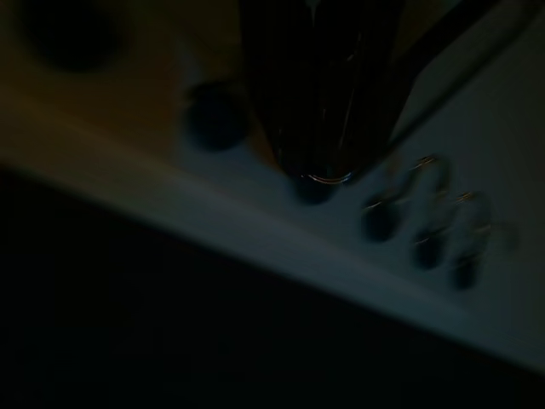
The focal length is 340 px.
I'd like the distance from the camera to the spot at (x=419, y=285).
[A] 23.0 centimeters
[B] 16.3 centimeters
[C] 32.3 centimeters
[B]
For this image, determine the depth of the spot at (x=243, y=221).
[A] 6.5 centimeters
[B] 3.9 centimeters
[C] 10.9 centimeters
[C]
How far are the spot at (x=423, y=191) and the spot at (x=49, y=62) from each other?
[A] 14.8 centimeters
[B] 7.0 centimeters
[A]
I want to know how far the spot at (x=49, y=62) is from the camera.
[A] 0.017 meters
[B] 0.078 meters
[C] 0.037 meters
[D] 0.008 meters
[B]
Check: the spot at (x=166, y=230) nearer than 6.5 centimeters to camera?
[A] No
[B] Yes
[A]
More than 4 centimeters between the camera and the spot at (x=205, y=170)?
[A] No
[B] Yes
[B]
